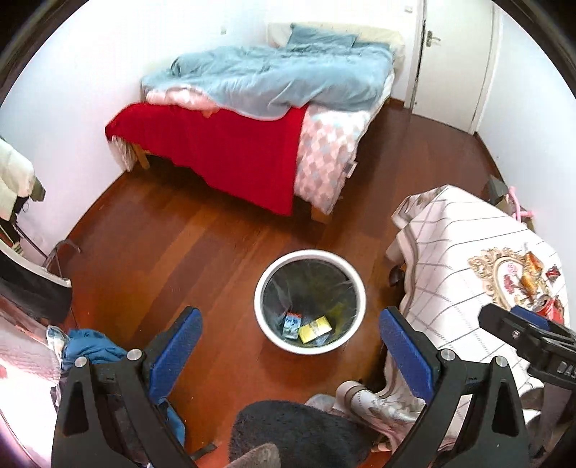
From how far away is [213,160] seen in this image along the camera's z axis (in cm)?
84.0

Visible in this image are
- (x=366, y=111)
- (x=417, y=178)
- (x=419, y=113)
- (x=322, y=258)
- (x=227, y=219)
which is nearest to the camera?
(x=322, y=258)

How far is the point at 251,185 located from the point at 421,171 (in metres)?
1.077

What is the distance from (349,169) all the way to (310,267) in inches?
12.60

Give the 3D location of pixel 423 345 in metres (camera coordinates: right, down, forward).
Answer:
(0.057, 0.043, 0.073)

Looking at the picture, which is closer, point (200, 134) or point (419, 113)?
point (200, 134)

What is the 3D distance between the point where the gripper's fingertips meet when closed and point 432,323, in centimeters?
30.6

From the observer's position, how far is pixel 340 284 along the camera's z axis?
0.558 metres

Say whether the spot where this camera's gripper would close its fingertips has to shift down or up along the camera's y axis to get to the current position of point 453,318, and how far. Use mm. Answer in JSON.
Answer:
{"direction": "down", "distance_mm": 86}

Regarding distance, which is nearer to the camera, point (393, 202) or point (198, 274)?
point (198, 274)

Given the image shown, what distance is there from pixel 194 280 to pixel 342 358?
62.3cm

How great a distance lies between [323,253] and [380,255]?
1.408 ft

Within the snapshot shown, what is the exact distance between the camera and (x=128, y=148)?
1.142 m

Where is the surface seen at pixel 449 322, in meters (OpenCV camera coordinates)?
(0.256, 0.125, 0.266)

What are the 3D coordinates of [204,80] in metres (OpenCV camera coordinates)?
(-0.335, -0.650, 0.649)

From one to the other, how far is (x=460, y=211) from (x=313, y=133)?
46.4 cm

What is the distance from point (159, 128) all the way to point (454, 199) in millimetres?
1227

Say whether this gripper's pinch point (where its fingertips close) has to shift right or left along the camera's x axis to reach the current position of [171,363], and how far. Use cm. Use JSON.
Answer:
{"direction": "left", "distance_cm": 5.0}

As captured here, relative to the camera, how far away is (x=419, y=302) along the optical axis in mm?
388

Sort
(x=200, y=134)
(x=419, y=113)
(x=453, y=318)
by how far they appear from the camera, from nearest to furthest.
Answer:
(x=453, y=318) < (x=200, y=134) < (x=419, y=113)

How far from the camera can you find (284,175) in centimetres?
74.0

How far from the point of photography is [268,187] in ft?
2.661

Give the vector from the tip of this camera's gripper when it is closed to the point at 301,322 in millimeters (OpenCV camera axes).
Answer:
(40, 221, 557)

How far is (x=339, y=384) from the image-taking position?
1.910ft

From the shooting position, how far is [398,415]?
222mm

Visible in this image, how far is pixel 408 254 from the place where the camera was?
542 mm

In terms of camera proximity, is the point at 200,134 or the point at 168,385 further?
the point at 200,134
